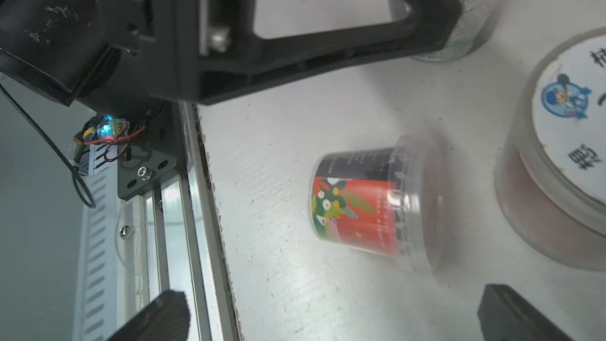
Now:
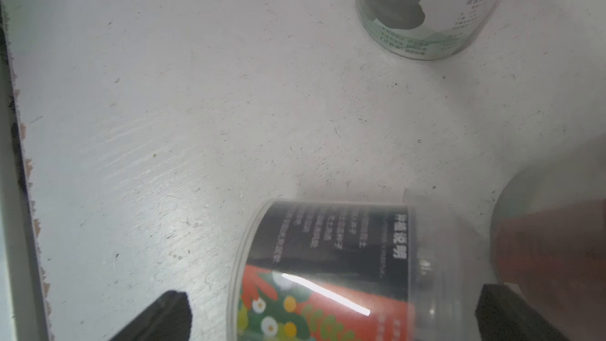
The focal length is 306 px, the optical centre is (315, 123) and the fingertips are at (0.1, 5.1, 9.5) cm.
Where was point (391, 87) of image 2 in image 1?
[420, 83]
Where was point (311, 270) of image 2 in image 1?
[346, 175]
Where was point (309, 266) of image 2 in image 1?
[345, 173]
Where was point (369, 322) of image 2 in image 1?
[373, 193]
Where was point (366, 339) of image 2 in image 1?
[372, 202]
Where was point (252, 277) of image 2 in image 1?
[317, 181]
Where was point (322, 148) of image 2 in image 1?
[367, 127]
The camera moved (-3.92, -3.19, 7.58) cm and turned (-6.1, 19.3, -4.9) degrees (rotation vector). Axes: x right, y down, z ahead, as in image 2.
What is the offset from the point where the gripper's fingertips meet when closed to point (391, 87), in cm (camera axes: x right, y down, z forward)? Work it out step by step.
Same point in image 1: (420, 83)
Lens distortion: small
With the camera's turn undone = (420, 83) rotated by (6.1, -19.3, 4.9) degrees = (318, 57)
Disparity in x = 318 - 391 = -73 px
Pixels from centre = 318 - 315 = 3 px
Depth = (focal length · move right - pixels from centre · move ahead) / disparity = (306 · (-3.92) - 3 · 7.58) / (-73) = (-1199.52 - 22.74) / (-73) = -1222.26 / (-73) = 16.7 cm
Right of the camera = (x - centre x) · depth / focal length = (391 - 315) · 16.7 / 306 = 4.1 cm
Down from the camera = (y - centre y) · depth / focal length = (87 - 123) · 16.7 / 306 = -2.0 cm
From the fingertips = (right, down, depth) - fingertips = (4.1, -2.0, 16.7) - (0.1, 5.1, 9.5) = (4.0, -7.1, 7.2) cm
Would closing now pinch that exact spot? no
